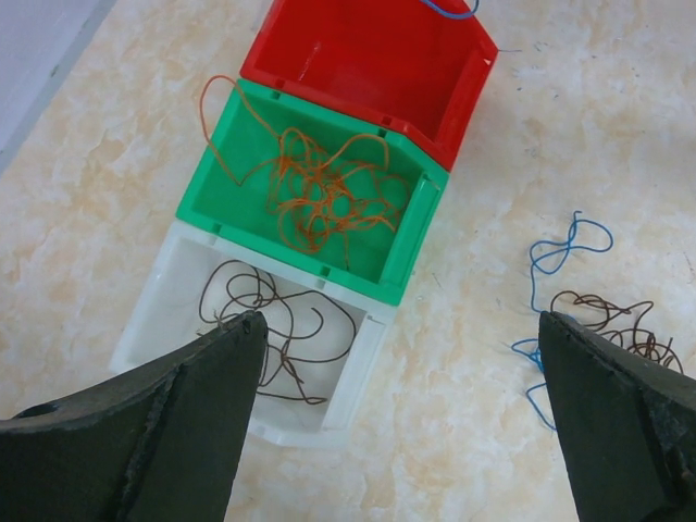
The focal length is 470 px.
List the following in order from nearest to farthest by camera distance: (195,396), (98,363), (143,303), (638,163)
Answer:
1. (195,396)
2. (143,303)
3. (638,163)
4. (98,363)

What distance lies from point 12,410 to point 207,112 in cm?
32.4

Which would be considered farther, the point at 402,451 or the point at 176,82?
the point at 176,82

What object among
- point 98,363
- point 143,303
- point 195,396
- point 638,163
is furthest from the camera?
point 98,363

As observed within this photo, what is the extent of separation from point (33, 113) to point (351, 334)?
0.384 meters

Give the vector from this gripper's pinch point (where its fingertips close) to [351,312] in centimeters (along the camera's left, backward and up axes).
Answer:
(1.2, -26.6, -2.6)

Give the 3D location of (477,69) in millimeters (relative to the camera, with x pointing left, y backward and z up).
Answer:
(-111, -391, 164)

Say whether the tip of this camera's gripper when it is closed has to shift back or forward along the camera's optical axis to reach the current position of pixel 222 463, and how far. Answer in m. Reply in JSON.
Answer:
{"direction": "back", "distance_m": 0.031}

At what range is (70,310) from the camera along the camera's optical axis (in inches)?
18.13

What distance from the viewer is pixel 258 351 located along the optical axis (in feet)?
0.470

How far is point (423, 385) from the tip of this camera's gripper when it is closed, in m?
0.273

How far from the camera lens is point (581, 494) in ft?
0.351

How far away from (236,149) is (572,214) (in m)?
0.292

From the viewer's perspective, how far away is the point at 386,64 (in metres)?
0.441

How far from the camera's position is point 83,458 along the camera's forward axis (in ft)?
0.227

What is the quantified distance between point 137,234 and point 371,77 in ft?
0.863

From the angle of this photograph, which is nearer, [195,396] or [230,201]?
[195,396]

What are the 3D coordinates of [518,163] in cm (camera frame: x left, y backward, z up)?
(-15.4, -41.2, 8.8)

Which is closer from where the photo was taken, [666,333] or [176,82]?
[666,333]

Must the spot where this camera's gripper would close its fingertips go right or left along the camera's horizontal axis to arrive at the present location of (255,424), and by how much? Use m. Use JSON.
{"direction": "left", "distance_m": 0.082}

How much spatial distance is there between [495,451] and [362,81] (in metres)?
0.353

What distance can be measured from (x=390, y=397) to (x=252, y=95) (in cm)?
27.2

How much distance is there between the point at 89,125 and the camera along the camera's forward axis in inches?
19.01

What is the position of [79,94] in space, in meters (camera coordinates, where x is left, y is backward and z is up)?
(0.261, -0.489, 0.164)

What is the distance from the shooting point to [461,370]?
39.8 cm

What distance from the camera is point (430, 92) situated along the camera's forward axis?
0.431m

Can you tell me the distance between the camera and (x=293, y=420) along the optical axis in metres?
0.377
